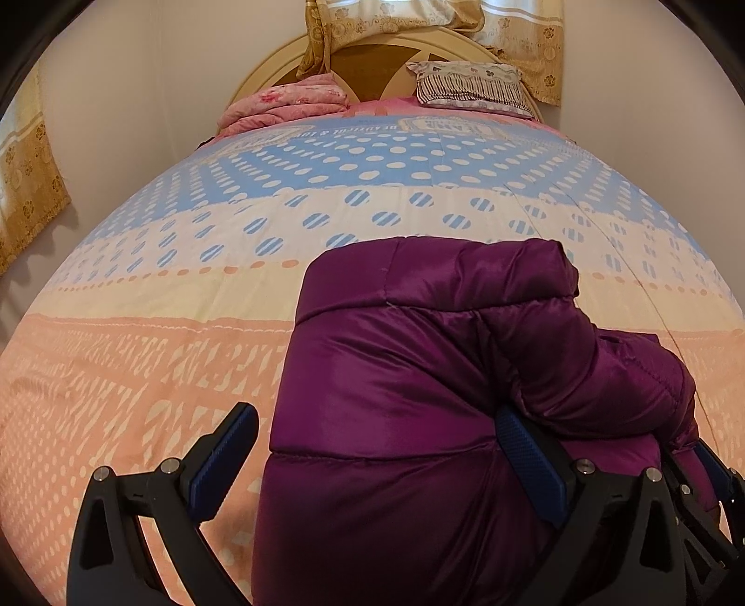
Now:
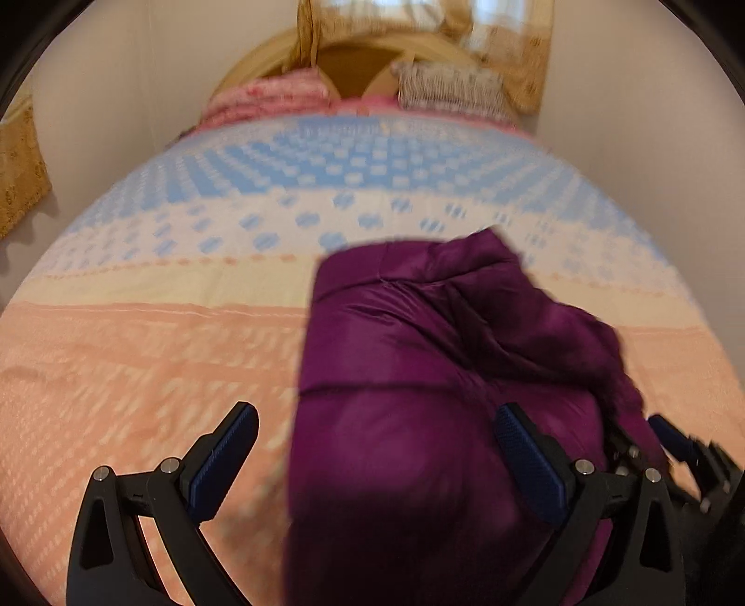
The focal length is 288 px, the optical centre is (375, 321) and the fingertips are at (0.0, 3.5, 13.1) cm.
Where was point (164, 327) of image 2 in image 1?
[157, 344]
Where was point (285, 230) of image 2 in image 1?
[290, 233]
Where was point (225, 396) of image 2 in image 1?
[209, 424]
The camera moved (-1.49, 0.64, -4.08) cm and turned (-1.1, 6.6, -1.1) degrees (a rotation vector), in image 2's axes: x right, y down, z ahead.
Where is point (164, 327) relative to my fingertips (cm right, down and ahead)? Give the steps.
In image 1: (157, 344)
Lens distortion: too large to triangulate
Depth ≈ 21.3 cm
Right of the camera ≈ -19.5 cm
Down from the camera ≈ 0.6 cm
From the fingertips = (right, down, depth) - fingertips = (-19.5, 0.6, 21.3) - (0.0, 3.5, 13.1) = (-19.5, -2.9, 8.2) cm
Between the fingers? no
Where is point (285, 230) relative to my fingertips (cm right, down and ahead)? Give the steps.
In image 1: (290, 233)
Lens distortion: small
Corrected for the turn = (290, 233) rotated by (1.1, -6.6, 1.1) degrees = (254, 221)
Parallax in x = 254 - 285 = -31 px
Pixels from centre = 254 - 375 = -121 px
Depth = (focal length · move right - pixels from centre · move ahead) / parallax = (288 · (-1.49) - (-121) · (-4.08)) / (-31) = (-429.12 - 493.68) / (-31) = -922.8 / (-31) = 29.8 cm
Right of the camera ≈ -10.1 cm
Down from the camera ≈ -10.1 cm
From the fingertips = (right, down, depth) - fingertips = (-10.1, -10.1, 29.8) - (0.0, 3.5, 13.1) = (-10.1, -13.6, 16.7) cm
Between the fingers? no
